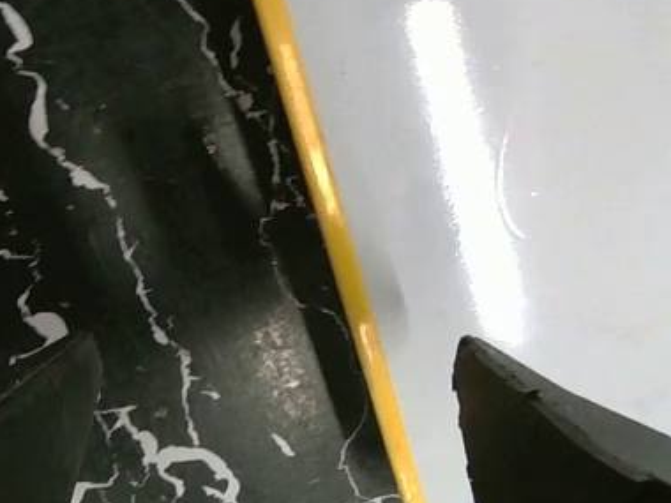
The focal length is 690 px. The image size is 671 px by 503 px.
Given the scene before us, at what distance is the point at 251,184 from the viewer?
6.99 inches

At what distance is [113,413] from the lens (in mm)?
176

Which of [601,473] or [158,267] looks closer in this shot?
[601,473]

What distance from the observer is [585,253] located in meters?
0.185

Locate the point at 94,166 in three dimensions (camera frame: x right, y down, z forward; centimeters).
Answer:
(-5.8, -2.0, 16.1)

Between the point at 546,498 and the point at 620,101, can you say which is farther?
the point at 620,101

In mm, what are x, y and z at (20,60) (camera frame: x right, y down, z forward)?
(-71, -43, 150)

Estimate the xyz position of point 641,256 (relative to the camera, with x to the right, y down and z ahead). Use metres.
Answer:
(0.081, 0.001, 0.188)

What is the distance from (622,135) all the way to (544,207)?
26 mm

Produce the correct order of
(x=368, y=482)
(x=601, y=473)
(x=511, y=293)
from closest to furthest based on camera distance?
(x=601, y=473)
(x=511, y=293)
(x=368, y=482)

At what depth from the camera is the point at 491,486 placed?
12.3 cm

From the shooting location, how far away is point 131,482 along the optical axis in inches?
7.18

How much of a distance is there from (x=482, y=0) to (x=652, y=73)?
0.156 feet

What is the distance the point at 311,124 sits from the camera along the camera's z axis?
160mm

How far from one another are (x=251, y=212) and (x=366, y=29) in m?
0.054

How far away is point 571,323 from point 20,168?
0.146m

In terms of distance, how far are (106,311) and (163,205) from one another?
0.030 metres

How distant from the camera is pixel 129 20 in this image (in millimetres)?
158

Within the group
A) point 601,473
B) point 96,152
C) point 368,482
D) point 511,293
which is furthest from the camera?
point 368,482

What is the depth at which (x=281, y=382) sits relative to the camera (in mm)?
193

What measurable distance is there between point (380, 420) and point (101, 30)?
0.389 feet

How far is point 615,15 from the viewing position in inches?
6.68

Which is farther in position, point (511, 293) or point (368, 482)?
point (368, 482)
